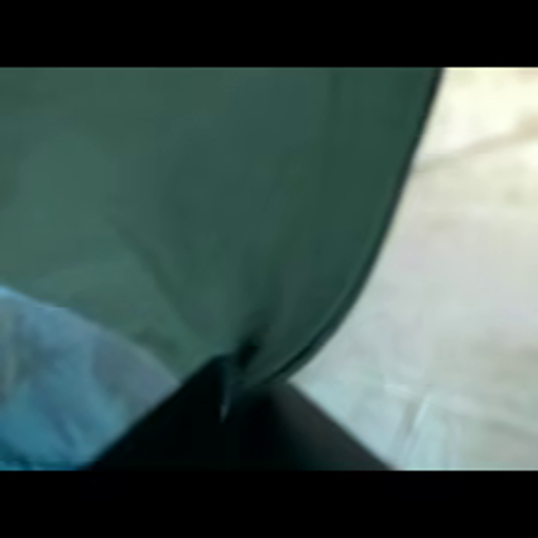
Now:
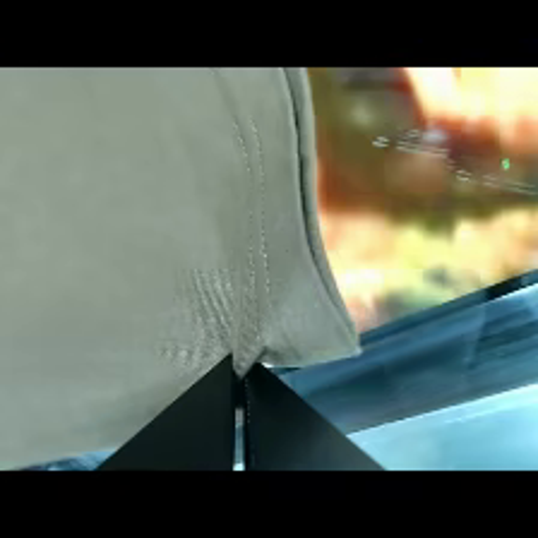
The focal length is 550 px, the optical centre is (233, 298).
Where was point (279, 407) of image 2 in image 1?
on the gripper
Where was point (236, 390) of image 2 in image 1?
on the gripper
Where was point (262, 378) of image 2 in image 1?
on the gripper
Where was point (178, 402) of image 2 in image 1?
on the gripper
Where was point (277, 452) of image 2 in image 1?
on the gripper
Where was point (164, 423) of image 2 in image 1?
on the gripper
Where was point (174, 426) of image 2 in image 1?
on the gripper
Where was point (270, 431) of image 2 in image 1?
on the gripper
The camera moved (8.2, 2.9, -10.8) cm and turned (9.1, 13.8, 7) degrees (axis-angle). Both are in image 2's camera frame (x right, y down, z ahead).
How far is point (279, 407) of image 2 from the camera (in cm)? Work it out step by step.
Match in image 1: it moves with the camera, so can't triangulate
Depth by eye ≈ 12.9 cm
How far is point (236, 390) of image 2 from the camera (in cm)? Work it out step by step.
Match in image 1: it moves with the camera, so can't triangulate
Depth by eye ≈ 14.7 cm
